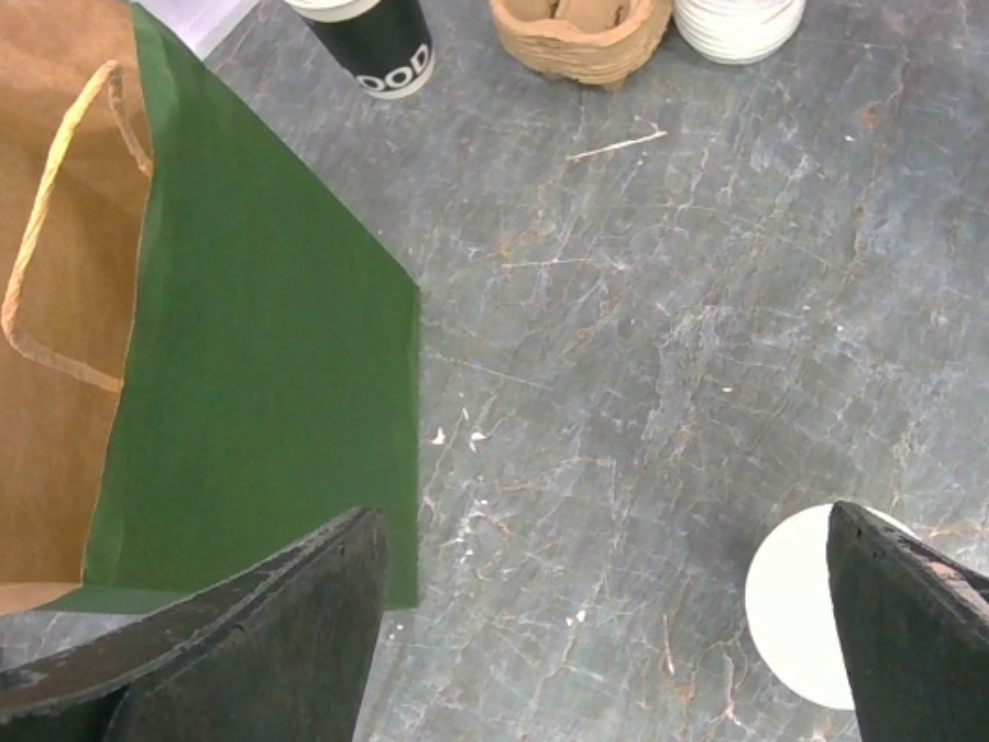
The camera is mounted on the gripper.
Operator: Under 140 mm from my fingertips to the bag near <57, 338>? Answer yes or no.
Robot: No
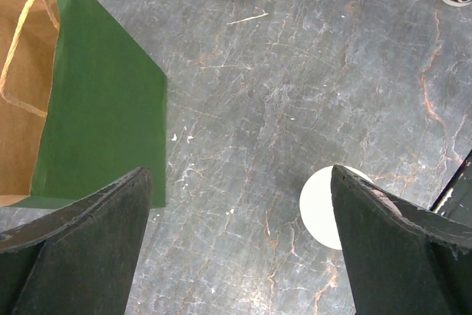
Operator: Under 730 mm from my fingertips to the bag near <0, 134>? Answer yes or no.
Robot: Yes
